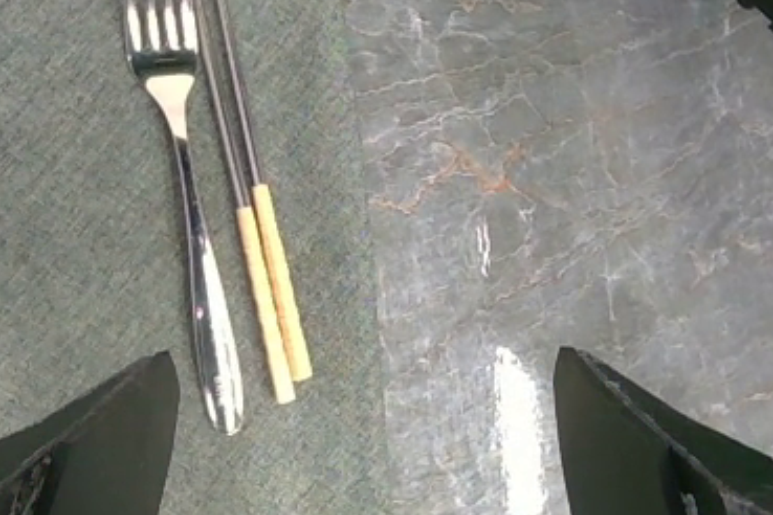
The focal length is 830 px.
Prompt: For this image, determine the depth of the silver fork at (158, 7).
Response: 309 mm

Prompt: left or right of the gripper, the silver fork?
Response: left

